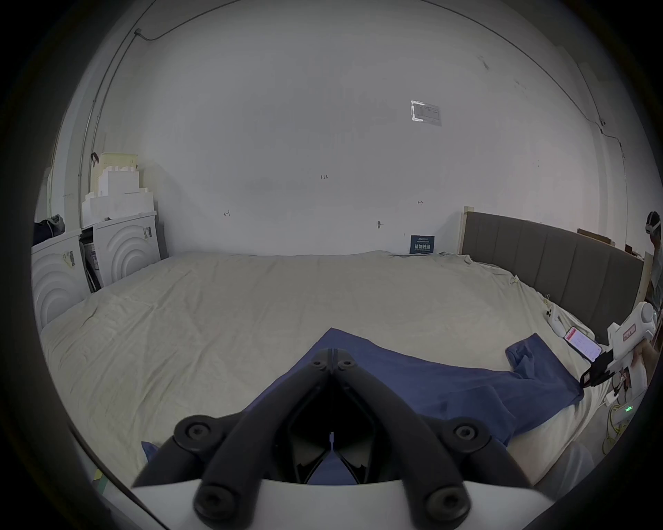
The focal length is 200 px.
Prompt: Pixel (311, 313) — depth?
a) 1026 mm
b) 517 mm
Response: b

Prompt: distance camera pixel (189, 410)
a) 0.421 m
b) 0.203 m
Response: b

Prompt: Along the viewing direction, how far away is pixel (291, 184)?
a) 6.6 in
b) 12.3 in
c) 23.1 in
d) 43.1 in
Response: d

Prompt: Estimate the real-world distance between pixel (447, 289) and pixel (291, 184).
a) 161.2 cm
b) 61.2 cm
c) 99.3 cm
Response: c

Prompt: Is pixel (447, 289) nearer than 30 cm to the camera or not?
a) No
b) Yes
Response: a

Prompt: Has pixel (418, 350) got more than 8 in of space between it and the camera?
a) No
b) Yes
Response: b

